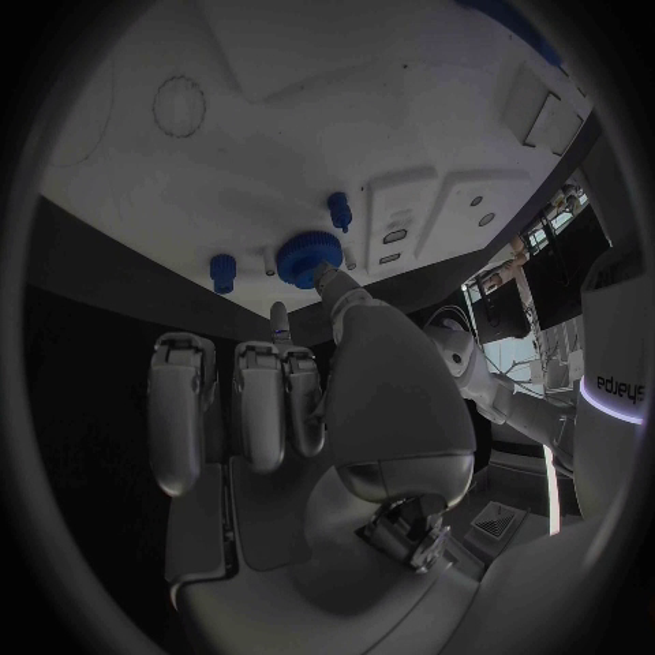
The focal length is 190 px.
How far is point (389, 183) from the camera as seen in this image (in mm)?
102

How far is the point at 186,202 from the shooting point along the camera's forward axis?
7.7 cm

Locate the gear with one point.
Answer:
(306, 258)

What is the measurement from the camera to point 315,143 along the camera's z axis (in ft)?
0.25

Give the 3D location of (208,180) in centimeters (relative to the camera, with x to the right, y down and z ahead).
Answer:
(-6.0, -6.1, 7.3)

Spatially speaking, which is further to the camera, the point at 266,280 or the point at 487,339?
the point at 487,339

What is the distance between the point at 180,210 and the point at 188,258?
43mm

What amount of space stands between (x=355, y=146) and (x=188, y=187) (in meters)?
0.09

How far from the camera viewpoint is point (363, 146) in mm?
81

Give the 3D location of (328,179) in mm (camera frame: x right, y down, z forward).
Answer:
(3, -72, 98)

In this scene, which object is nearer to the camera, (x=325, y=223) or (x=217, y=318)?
(x=325, y=223)

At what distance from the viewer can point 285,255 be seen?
0.14 meters

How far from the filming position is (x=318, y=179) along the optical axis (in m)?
0.10

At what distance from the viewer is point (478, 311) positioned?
3.918 ft

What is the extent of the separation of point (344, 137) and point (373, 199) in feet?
0.14

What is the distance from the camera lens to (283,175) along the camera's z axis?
87 millimetres

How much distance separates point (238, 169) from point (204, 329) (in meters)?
0.24

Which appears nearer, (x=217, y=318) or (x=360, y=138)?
(x=360, y=138)
